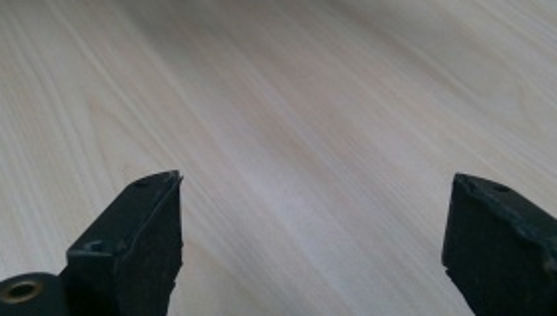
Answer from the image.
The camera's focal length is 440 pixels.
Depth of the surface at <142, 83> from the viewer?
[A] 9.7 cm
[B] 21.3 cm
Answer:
B
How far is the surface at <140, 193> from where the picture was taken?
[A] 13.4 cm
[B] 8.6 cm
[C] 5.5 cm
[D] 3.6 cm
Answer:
B
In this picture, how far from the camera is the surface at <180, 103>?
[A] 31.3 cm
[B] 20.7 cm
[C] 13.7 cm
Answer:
B
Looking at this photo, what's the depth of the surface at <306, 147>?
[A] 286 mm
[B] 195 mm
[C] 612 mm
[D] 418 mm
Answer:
B
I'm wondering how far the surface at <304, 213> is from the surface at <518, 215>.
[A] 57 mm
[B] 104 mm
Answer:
B
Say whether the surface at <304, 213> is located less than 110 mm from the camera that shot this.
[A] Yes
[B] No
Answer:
B
